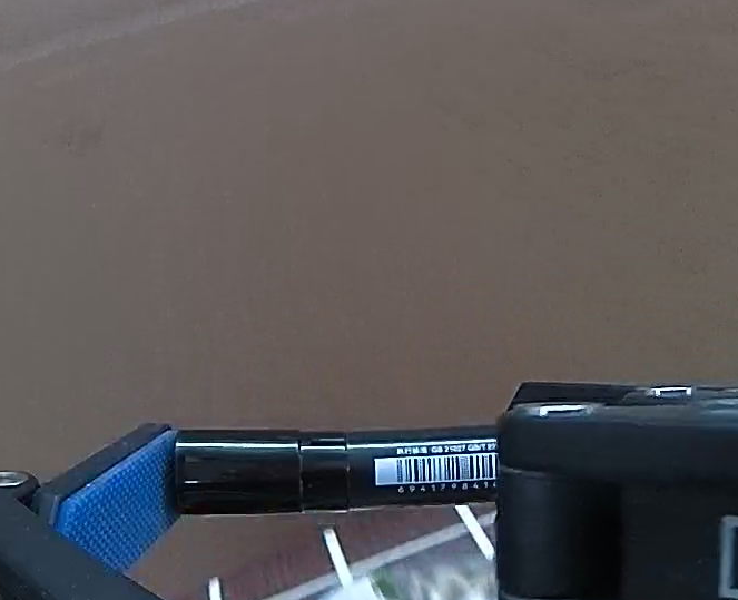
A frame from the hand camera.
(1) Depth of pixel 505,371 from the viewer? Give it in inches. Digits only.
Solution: 9.9
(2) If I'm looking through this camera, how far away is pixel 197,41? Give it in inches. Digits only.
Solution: 9.5
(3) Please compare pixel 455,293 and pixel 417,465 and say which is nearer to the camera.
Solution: pixel 417,465
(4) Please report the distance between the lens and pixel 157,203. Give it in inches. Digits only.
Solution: 10.1
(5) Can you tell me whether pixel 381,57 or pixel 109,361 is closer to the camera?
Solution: pixel 381,57
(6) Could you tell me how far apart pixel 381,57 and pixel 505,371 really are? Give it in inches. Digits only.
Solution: 4.0
